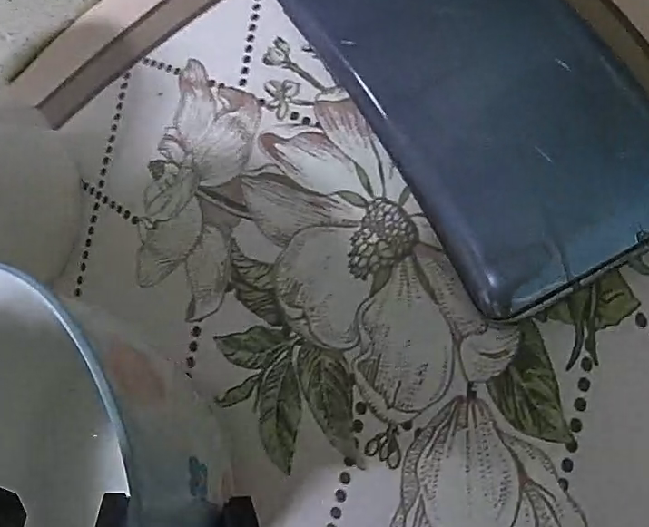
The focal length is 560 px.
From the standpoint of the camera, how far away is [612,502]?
0.11 meters

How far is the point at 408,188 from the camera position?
153 mm

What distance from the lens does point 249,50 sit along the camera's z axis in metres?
0.19

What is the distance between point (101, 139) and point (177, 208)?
0.05 m

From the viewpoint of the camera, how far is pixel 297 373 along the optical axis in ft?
0.50

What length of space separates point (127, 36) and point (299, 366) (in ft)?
0.52

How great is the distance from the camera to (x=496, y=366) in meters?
0.13

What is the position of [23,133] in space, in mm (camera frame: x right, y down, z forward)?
(-96, -47, 163)

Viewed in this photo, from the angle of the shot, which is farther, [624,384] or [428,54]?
[428,54]

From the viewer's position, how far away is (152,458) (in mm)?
92

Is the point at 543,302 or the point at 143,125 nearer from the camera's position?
the point at 543,302

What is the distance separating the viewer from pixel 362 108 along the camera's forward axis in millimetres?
161

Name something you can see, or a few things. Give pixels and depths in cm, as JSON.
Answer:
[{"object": "blue phone", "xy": [486, 116], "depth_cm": 14.3}]

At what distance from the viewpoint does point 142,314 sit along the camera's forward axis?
0.18 m

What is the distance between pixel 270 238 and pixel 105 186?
76mm

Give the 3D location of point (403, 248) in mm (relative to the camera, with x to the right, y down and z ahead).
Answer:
(21, -4, 150)

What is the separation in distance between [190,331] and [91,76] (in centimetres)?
12.7

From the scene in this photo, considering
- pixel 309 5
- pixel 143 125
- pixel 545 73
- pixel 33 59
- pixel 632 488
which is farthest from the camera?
pixel 33 59
